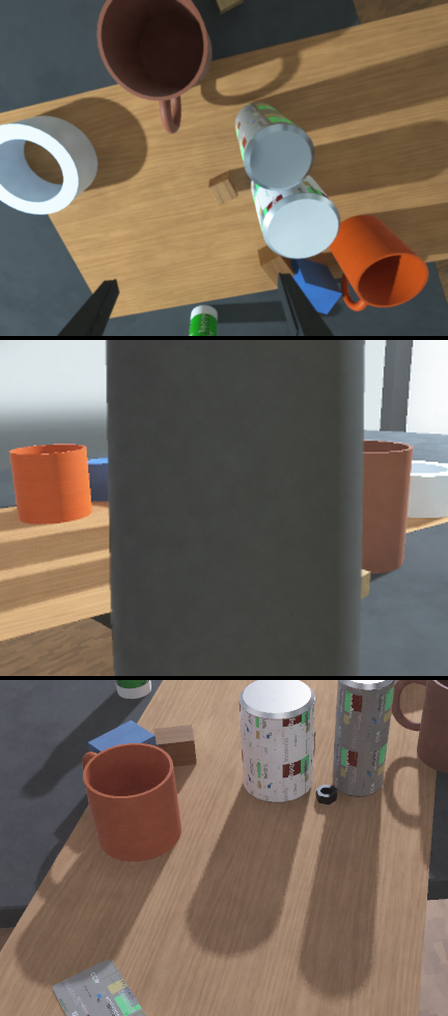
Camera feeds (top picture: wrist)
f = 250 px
The distance from the fingertips to the roll of tape is 30.3 cm.
To aim directly at the can at (x=273, y=147), the end effector must shift, in its own camera frame, up.
In the photo, the mug at (x=154, y=50) is found to the left of the gripper.
Relative to the jaws, the side-to-side position of the can at (x=273, y=147) is 5.0 cm to the right.
